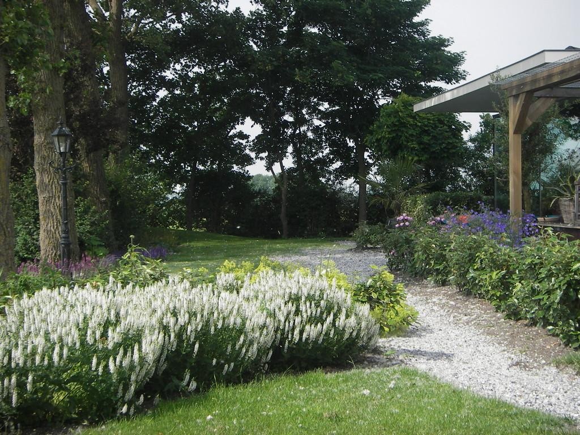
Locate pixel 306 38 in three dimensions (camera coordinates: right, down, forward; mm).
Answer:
(631, -7004, 22844)

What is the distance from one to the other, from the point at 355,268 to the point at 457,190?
9.51 metres

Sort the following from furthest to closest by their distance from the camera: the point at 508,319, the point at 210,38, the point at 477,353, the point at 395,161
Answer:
the point at 210,38
the point at 395,161
the point at 508,319
the point at 477,353

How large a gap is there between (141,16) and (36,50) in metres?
10.6

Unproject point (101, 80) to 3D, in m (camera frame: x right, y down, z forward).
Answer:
(-7.41, -5.36, 22.92)

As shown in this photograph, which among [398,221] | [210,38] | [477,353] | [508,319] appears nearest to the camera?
[477,353]

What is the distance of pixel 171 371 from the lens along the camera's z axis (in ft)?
13.3

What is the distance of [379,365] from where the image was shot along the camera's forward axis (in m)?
4.87

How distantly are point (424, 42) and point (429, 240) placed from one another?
59.5ft

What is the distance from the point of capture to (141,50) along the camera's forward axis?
22906 mm

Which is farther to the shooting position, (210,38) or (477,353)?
(210,38)

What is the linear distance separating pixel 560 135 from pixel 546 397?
36.4 ft

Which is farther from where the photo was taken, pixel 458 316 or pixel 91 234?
pixel 91 234

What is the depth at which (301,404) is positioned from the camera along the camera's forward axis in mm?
3789

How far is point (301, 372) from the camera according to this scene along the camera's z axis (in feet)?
15.3

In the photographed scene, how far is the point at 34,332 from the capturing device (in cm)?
381

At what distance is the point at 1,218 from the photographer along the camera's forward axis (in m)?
7.73

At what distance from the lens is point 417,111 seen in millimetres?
16203

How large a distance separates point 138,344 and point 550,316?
3675mm

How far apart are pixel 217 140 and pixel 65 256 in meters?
16.0

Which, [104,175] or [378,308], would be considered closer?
[378,308]

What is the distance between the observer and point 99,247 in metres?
13.1

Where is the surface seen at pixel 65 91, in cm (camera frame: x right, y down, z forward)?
(-518, -291, 1351)
